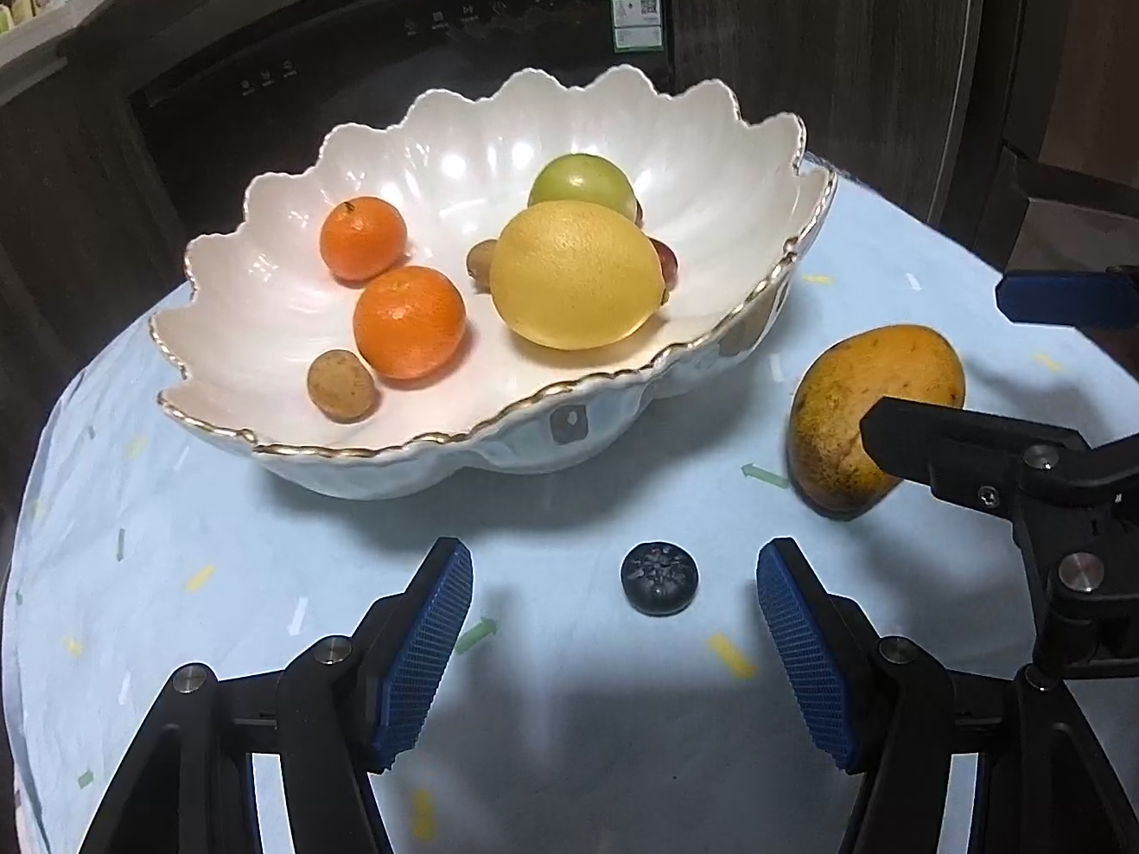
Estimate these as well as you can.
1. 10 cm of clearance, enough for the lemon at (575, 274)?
yes
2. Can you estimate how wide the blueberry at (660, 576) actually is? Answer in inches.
0.9 in
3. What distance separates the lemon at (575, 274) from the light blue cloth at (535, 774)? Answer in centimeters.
14.9 cm
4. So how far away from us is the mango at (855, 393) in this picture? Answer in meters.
0.148 m
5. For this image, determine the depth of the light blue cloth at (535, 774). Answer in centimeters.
11.3 cm
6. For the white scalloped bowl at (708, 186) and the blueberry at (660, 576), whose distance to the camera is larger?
the white scalloped bowl
